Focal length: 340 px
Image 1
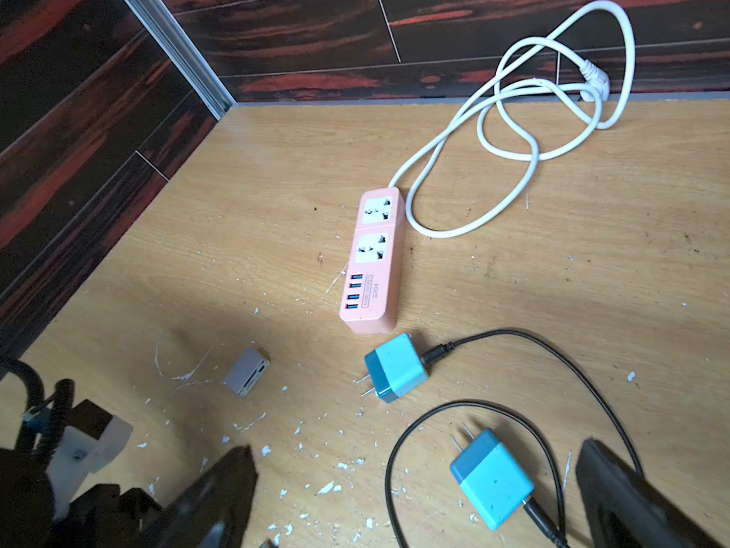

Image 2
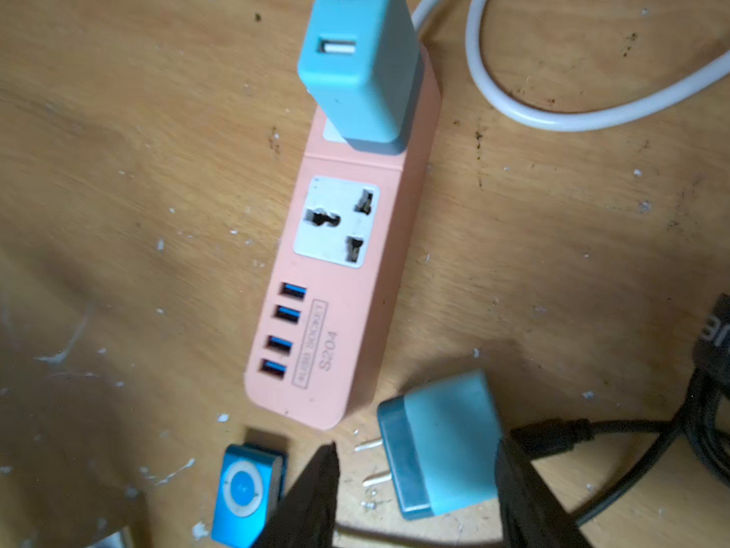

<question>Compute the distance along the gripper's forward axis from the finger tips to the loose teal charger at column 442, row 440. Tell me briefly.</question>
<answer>2.2 centimetres in the pointing direction.</answer>
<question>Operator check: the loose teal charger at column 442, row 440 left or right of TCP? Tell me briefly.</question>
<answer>Right, I think.</answer>
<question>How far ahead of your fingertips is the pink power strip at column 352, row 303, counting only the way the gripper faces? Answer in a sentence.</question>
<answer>That'd be 5.4 centimetres.</answer>
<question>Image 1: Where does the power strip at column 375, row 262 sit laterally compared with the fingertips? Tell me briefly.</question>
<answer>Just about 3.6 centimetres left.</answer>
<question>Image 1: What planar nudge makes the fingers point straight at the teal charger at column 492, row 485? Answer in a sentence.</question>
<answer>That's 5.6 centimetres right and 13.8 centimetres down.</answer>
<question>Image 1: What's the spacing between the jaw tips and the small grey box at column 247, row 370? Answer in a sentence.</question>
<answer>It measures 31.3 centimetres.</answer>
